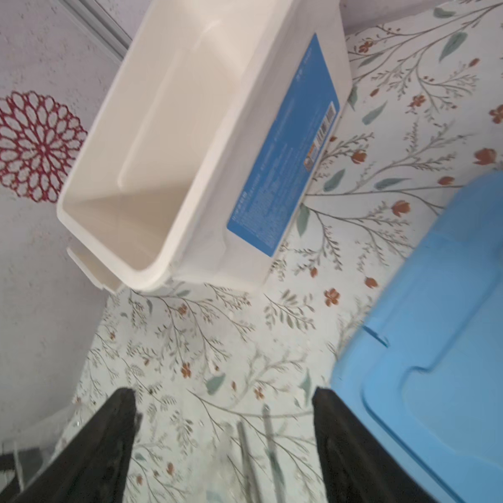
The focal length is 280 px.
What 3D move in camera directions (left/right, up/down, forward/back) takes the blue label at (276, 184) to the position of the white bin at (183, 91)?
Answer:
left by 10.8 cm, up by 14.4 cm and forward by 11.4 cm
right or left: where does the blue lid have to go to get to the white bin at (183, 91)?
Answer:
left
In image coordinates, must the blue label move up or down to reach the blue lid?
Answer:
down
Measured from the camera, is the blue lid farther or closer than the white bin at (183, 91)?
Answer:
closer
